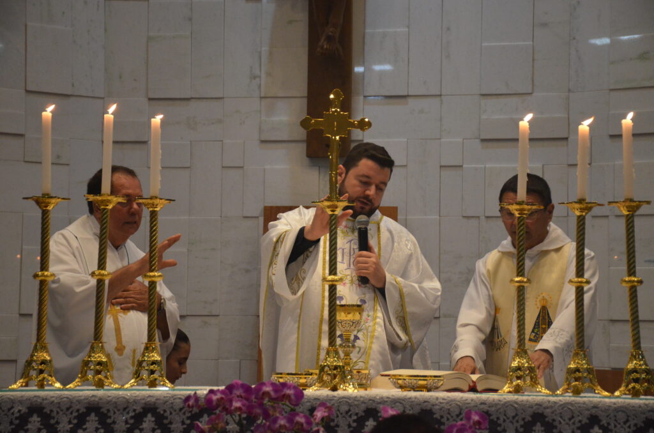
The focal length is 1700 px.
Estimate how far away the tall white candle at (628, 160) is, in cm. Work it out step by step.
Opposite edges: (627, 114), (627, 199)
True size parallel to the image plane ≈ 32.7 cm
Size in the image = 199 − 114 = 85 px
Distance = focal length × true size / size in the image = 1700 × 32.7 / 85 = 654.0 cm
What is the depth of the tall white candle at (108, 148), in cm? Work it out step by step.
Opposite edges: (110, 105), (104, 194)
True size parallel to the image plane ≈ 34.4 cm
Size in the image = √((110 − 104)² + (194 − 105)²) = 89 px
Distance = focal length × true size / size in the image = 1700 × 34.4 / 89 = 657.1 cm
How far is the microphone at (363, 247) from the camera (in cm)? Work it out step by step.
Opposite edges: (362, 215), (364, 285)
True size parallel to the image plane ≈ 32.1 cm
Size in the image = √((364 − 362)² + (285 − 215)²) = 70 px
Distance = focal length × true size / size in the image = 1700 × 32.1 / 70 = 779.6 cm
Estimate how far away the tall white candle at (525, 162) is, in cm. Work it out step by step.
Opposite edges: (526, 115), (519, 201)
True size parallel to the image plane ≈ 33.1 cm
Size in the image = √((526 − 519)² + (201 − 115)²) = 86 px
Distance = focal length × true size / size in the image = 1700 × 33.1 / 86 = 654.3 cm
